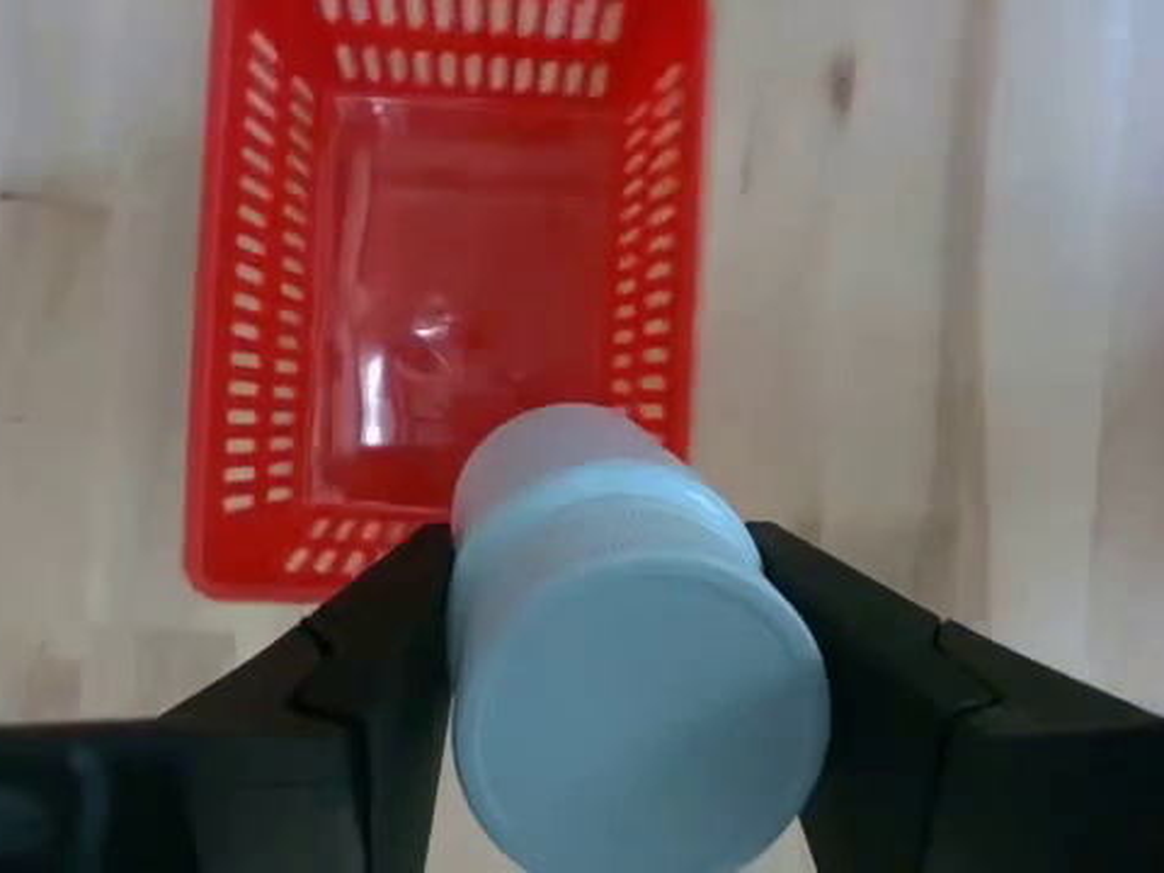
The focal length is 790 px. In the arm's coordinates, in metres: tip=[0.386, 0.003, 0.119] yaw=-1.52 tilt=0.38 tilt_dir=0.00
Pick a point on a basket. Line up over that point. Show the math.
Basket: at (452, 219)
Where the gripper would land: (613, 569)
Offset right in the picture ≈ -0.034 m
Offset up in the picture ≈ 0.085 m
Picture right, in the arm's axes = (cos(yaw), sin(yaw)) = (cos(-1.52), sin(-1.52)) = (0.051, -0.999)
Picture up, in the arm's axes = (-sin(yaw), cos(yaw)) = (0.999, 0.051)
Move = offset right * picture right + offset up * picture up = -0.034 * (0.051, -0.999) + 0.085 * (0.999, 0.051) = (0.083, 0.038) m
Target = tip + move = (0.386, 0.003) + (0.083, 0.038) = (0.469, 0.041) m
Distance to move = sqrt(0.083^2 + 0.038^2) = 0.091 m
Lined up to begin with (within 0.02 m)? 0.091 >= 0.02, so no
